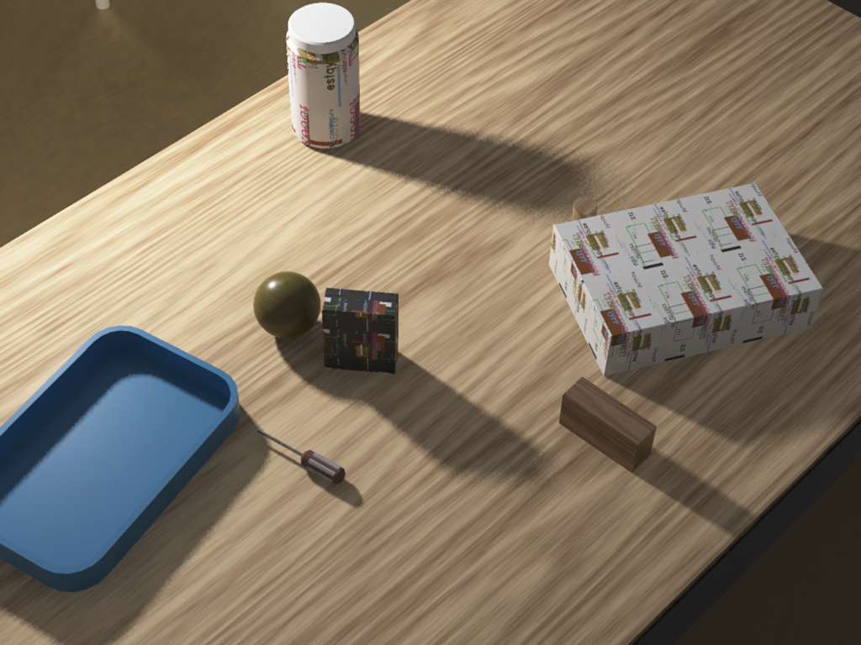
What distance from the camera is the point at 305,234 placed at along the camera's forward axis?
1.62 m

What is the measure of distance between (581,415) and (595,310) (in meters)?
0.11

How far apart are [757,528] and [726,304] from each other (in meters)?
0.30

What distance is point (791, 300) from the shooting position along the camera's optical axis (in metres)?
1.50

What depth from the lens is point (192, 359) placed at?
1463 mm

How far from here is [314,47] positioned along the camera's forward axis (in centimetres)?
159.6

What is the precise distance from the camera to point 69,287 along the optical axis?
1.56 meters

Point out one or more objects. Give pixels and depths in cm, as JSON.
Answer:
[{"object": "box", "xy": [683, 278], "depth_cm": 150.5}, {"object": "block", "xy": [607, 424], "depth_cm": 140.4}]

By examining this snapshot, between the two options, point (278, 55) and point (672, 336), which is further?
point (278, 55)

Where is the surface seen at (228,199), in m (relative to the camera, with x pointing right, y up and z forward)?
(-0.219, 0.133, 1.650)

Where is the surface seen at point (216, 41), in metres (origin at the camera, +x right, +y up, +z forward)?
(-0.441, 0.580, 3.149)

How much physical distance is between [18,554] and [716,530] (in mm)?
619

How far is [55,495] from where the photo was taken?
1.39m

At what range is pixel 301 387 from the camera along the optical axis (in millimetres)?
1481

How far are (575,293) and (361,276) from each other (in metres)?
0.22

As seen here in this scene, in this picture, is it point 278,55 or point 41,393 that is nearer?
point 41,393

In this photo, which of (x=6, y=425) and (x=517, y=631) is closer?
(x=517, y=631)

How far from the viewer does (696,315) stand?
1.47 metres
